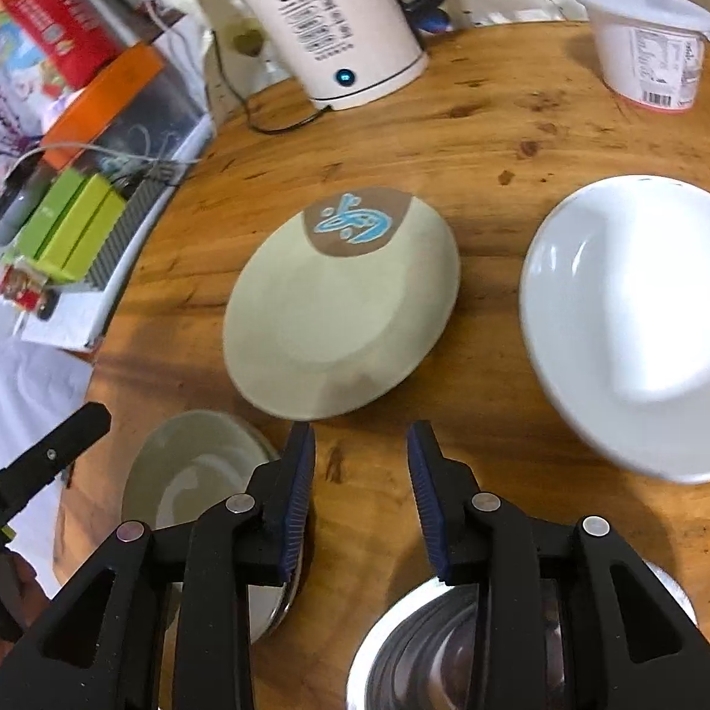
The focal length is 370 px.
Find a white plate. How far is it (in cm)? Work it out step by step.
Pixel: (346, 298)
Opposite edges: (237, 388), (443, 220)
Apparent span = √((443 - 237)² + (388 - 220)²) = 266 px
True span ≈ 14.9 cm
Depth = focal length · true span / apparent span = 370 · 14.9 / 266 = 20.7 cm
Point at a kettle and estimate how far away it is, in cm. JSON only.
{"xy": [343, 46], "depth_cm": 26.8}
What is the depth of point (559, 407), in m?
0.093
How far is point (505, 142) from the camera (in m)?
0.223
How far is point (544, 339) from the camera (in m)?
0.104
